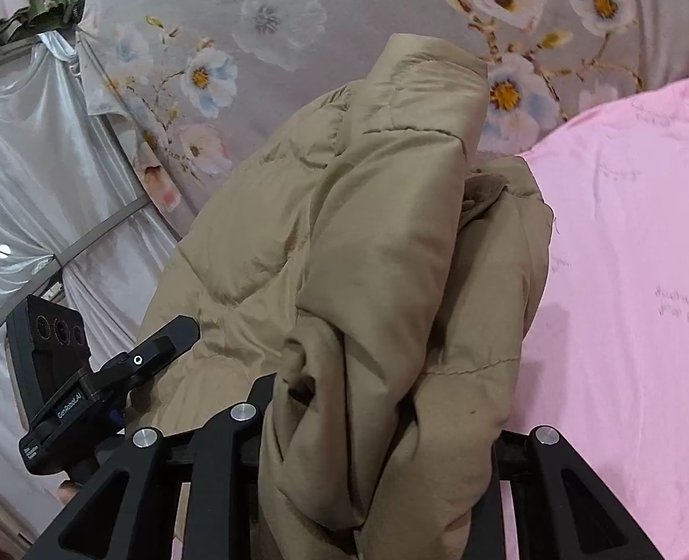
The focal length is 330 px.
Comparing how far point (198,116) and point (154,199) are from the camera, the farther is point (154,199).
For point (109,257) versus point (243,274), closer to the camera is point (243,274).
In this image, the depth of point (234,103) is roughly 638 mm.
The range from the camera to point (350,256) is 71 mm.
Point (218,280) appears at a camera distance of 158 mm.
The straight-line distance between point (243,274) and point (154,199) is 833 mm.
